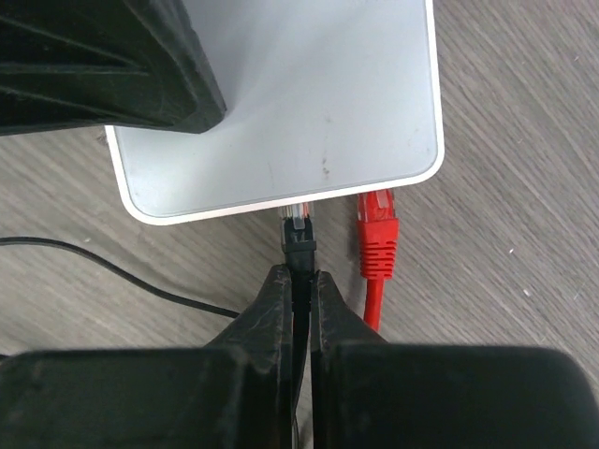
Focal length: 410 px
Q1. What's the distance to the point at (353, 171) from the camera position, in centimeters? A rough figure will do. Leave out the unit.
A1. 13

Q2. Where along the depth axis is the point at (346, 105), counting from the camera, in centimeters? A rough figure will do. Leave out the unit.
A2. 13

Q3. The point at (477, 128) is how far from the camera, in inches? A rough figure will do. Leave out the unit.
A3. 6

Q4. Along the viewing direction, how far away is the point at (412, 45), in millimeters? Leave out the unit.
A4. 126

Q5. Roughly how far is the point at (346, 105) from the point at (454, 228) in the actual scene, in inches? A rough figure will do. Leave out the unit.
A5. 3

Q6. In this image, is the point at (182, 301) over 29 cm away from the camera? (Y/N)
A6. N

